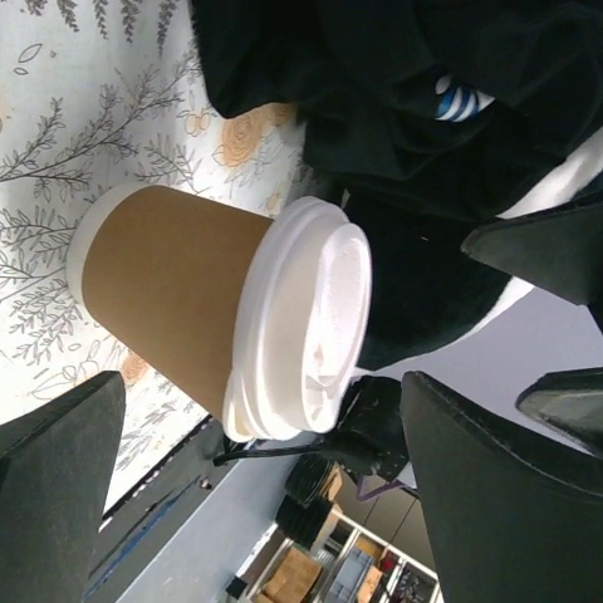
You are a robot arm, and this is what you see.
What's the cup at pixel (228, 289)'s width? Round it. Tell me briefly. The width across the cup at pixel (228, 289) works out to 8 cm.
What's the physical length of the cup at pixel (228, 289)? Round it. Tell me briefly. The estimated length of the cup at pixel (228, 289) is 12 cm.
